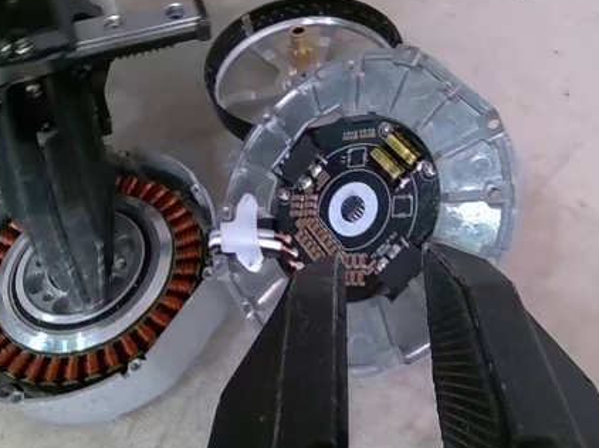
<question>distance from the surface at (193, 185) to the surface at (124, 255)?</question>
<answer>3.3 cm.</answer>
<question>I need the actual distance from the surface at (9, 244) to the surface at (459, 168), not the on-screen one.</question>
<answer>14.6 cm.</answer>
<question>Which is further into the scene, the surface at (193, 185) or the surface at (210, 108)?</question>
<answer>The surface at (210, 108).</answer>
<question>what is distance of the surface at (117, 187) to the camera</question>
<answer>19.5 cm.</answer>
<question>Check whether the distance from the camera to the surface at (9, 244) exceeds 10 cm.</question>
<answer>Yes.</answer>
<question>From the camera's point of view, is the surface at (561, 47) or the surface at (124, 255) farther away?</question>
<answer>The surface at (561, 47).</answer>
